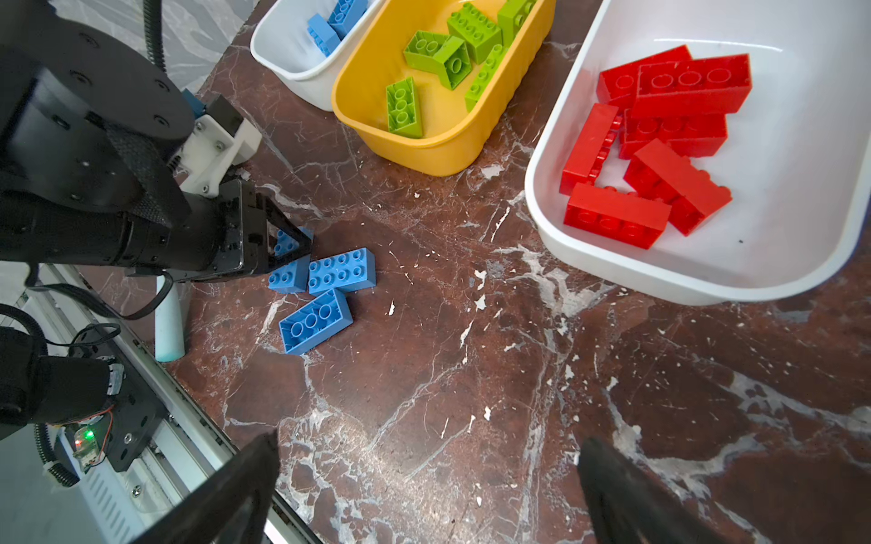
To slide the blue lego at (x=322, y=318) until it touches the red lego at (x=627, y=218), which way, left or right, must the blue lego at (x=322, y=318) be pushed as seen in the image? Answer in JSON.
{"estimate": "right"}
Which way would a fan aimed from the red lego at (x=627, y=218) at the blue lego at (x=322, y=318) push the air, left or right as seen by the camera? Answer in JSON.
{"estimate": "left"}
